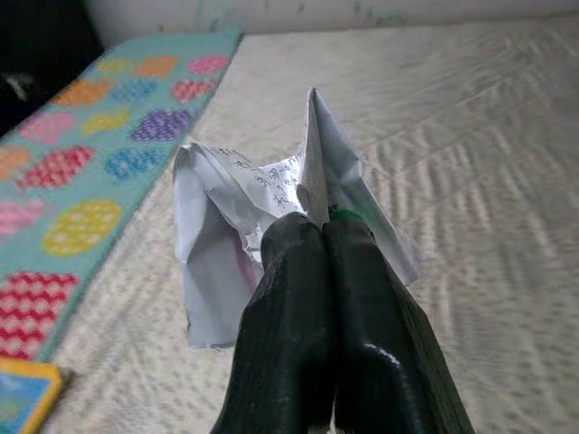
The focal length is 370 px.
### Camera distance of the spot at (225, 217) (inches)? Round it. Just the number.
5

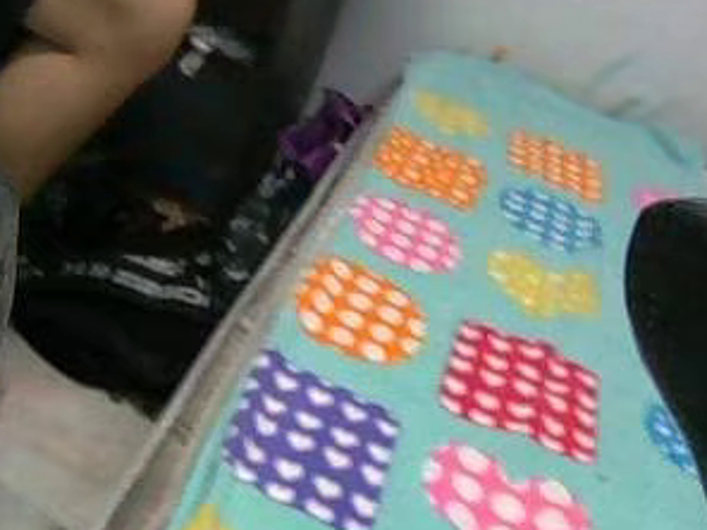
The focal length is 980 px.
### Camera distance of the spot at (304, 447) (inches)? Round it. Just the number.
27

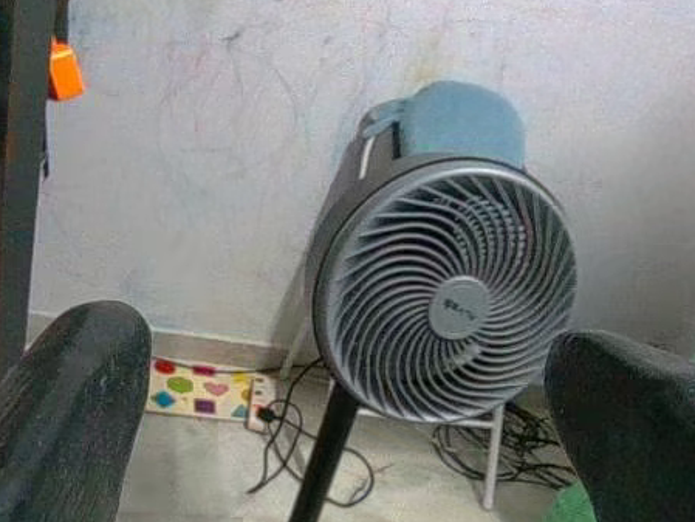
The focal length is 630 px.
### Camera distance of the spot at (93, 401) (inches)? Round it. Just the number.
3

